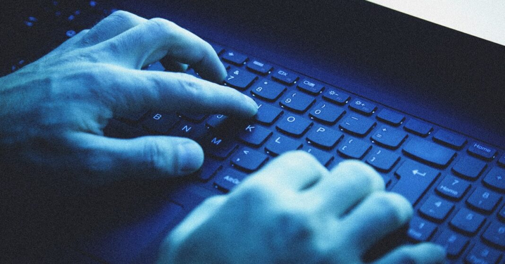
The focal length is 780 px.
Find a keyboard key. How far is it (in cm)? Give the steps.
Position in the image: (429, 152)
Opposite edges: (403, 145), (452, 159)
Span in the image = sqrt((452 - 403)^2 + (159 - 145)^2) = 51 px
Actual span ≈ 2.8 cm
Depth = focal length * actual span / span in the image = 780 * 2.8 / 51 = 42.8 cm
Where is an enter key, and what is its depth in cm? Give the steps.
Position in the image: (414, 180)
Opposite edges: (399, 193), (429, 167)
Span in the image = sqrt((429 - 399)^2 + (193 - 167)^2) = 40 px
Actual span ≈ 2.1 cm
Depth = focal length * actual span / span in the image = 780 * 2.1 / 40 = 41.0 cm
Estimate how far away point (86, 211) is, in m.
0.419
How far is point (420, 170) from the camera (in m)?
0.422
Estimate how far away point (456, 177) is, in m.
0.418
